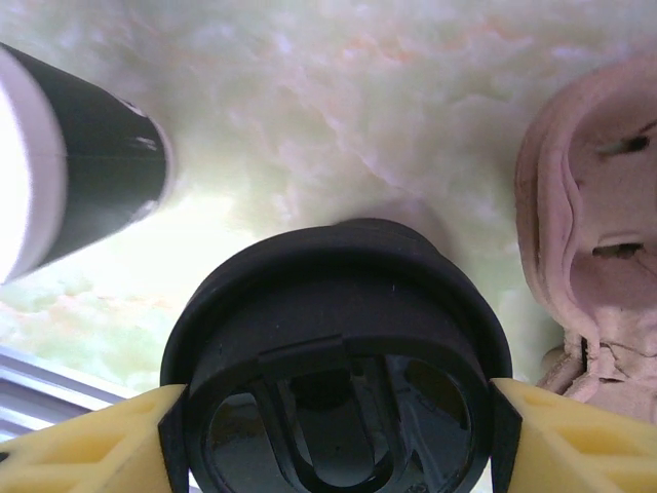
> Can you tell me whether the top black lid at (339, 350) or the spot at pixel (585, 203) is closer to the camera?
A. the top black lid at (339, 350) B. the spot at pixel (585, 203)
A.
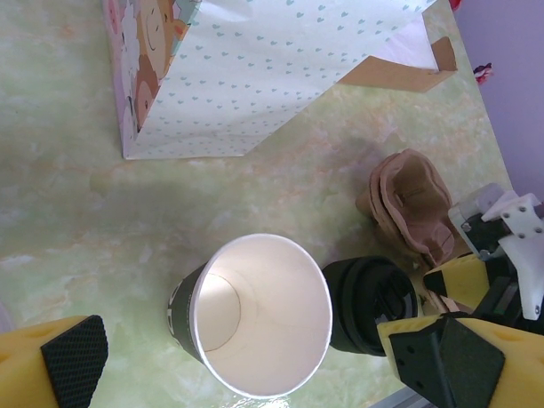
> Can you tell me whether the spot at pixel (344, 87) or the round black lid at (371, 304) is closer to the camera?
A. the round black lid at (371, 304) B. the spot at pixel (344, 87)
A.
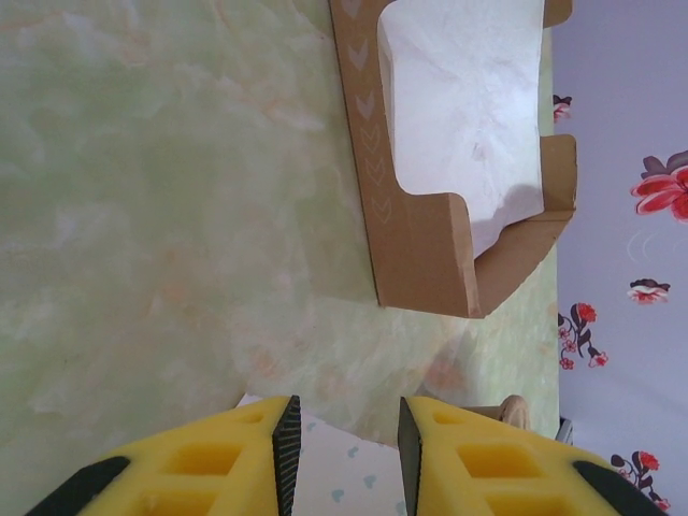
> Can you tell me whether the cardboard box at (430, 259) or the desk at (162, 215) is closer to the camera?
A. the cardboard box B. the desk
B.
